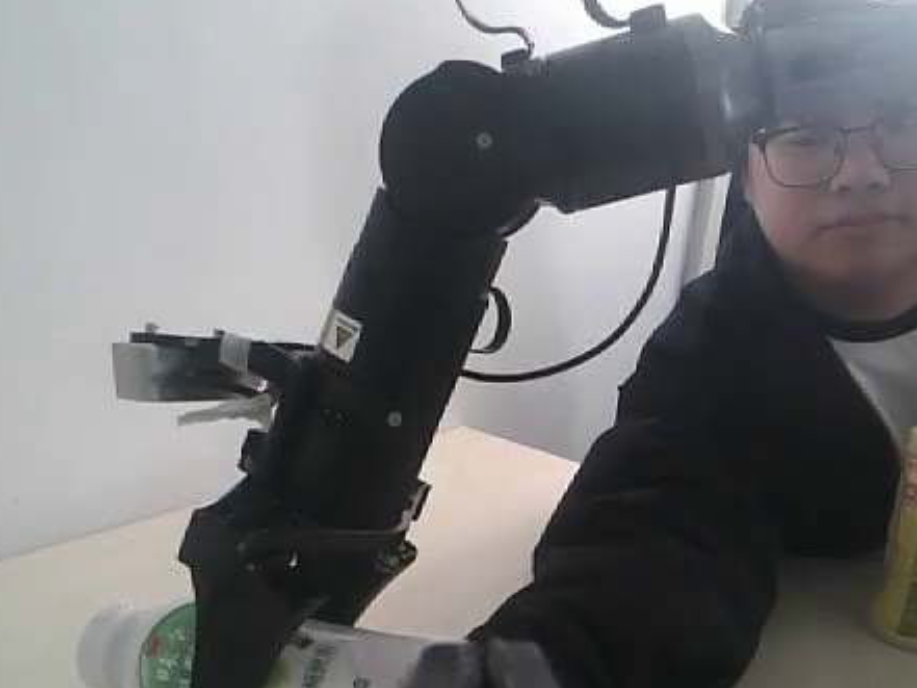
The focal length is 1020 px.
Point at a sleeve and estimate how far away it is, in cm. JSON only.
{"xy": [647, 601], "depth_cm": 56.5}
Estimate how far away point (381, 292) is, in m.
0.38
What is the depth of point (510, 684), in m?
0.10
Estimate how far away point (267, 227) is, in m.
0.89
